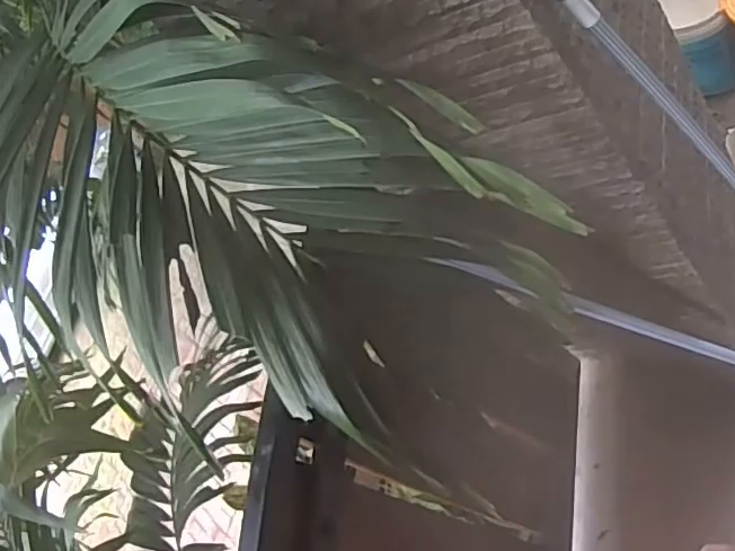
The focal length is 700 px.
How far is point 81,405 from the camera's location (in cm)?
90.2

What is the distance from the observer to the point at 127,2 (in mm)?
626

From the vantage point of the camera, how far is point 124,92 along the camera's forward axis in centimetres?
85.0

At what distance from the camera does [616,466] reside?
1.325m

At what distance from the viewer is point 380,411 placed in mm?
824

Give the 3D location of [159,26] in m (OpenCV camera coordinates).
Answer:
(-0.296, -0.316, 0.851)

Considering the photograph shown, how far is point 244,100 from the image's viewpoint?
0.584 m

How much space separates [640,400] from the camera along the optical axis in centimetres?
138.7

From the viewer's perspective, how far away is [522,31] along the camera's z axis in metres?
0.701

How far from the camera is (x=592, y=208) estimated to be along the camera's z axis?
917mm
